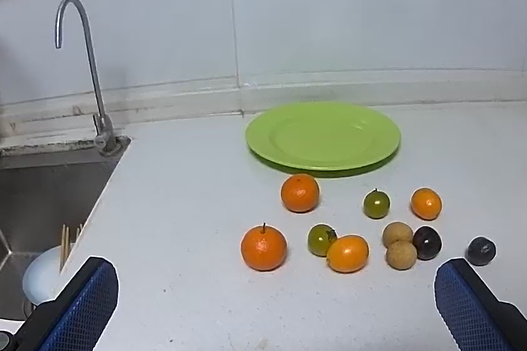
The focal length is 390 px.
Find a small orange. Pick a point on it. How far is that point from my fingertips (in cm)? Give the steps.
Where the fingertips would meet: pixel (275, 251), depth ≈ 13.1 cm
Small orange: pixel (265, 247), depth ≈ 32.0 cm
Ahead = object depth - fingertip depth = 32.0 - 13.1 = 18.9 cm
Right of the fingertips ≈ -0.9 cm
Down from the fingertips ≈ 4.7 cm
Straight-line distance = √(ahead² + right² + down²) = √(18.9² + (-0.9)² + 4.7²) = 19.5 cm
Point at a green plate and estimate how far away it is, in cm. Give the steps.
Position in the image: (324, 137)
Edge pixels: (245, 136), (400, 136)
Apparent size = 400 - 245 = 155 px
Actual size ≈ 21.5 cm
Depth = focal length × actual size / apparent size = 390 × 21.5 / 155 = 54.1 cm
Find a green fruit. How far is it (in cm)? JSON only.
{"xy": [320, 236], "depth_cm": 33.7}
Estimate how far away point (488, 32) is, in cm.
63.8
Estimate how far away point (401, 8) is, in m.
0.61
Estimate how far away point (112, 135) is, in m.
0.58
